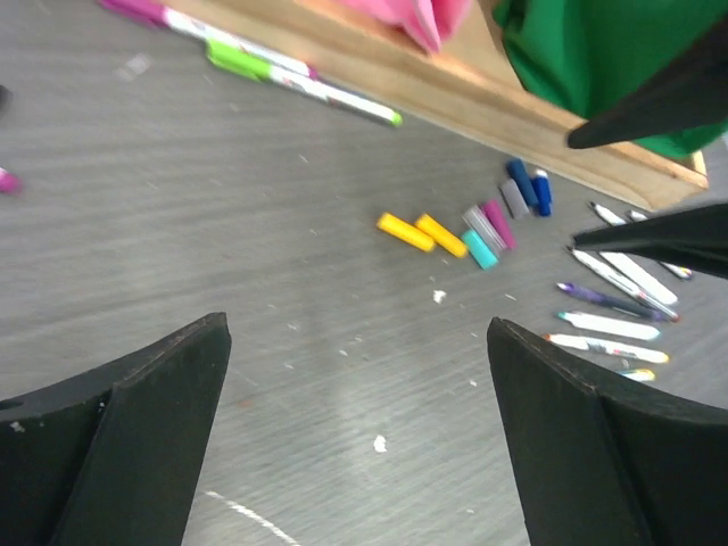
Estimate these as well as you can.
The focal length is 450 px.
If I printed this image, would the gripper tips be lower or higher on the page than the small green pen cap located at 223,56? lower
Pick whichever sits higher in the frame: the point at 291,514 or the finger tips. the finger tips
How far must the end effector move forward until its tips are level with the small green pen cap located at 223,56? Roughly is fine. approximately 0.21 m
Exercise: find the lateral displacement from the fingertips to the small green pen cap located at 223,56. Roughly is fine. 0.09 m to the left
